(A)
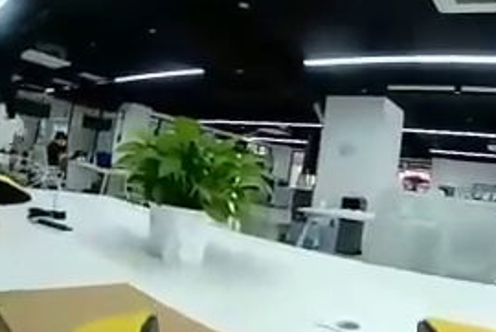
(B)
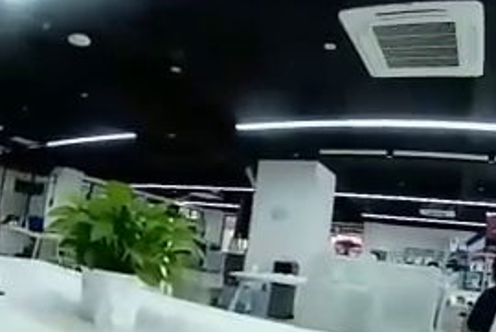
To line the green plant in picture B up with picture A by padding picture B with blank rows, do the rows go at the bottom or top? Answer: Bottom.
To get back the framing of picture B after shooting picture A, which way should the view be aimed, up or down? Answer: Up.
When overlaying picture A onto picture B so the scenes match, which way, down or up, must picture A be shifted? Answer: Down.
